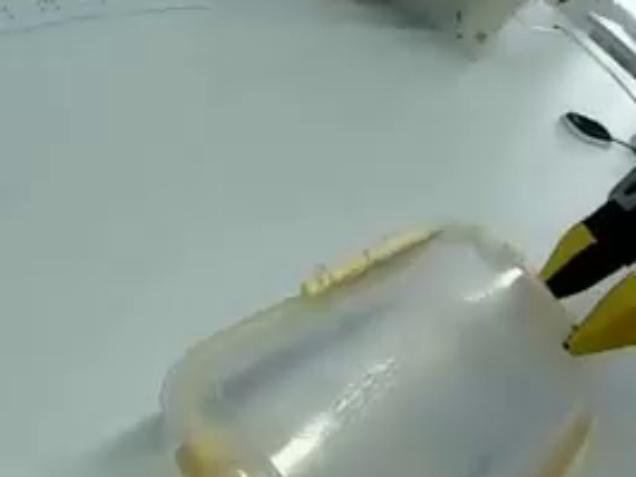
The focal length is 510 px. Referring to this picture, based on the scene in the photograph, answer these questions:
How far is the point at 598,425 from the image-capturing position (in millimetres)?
291

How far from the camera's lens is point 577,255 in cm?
22.8

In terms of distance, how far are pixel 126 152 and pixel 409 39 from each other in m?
0.425

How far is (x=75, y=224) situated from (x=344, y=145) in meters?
0.204

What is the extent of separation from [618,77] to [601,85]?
1.020ft

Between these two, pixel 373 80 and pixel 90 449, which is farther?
pixel 373 80

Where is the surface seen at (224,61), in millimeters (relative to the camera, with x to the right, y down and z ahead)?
(-73, -143, 386)

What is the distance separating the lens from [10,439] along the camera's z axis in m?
0.158

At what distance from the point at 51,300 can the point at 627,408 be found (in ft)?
1.255

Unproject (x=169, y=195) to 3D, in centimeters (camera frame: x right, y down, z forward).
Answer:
(-8.1, -2.4, 27.1)

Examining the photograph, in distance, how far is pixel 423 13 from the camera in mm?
653

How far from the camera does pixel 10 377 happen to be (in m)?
0.174

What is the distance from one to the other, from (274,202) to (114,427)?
164mm

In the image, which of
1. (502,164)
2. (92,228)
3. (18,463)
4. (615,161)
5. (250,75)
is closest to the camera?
(18,463)

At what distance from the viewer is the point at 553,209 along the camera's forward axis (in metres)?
0.452

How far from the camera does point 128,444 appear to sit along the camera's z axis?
17.8 cm

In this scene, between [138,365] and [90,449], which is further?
[138,365]

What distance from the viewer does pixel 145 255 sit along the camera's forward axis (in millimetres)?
240

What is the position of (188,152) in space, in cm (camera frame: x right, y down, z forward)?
(-7.8, -5.3, 30.0)

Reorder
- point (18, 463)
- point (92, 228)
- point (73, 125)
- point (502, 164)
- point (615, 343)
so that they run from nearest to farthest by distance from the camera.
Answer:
1. point (18, 463)
2. point (615, 343)
3. point (92, 228)
4. point (73, 125)
5. point (502, 164)

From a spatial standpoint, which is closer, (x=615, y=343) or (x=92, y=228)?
(x=615, y=343)

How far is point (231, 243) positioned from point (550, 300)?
6.37 inches

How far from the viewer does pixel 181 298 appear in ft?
0.762
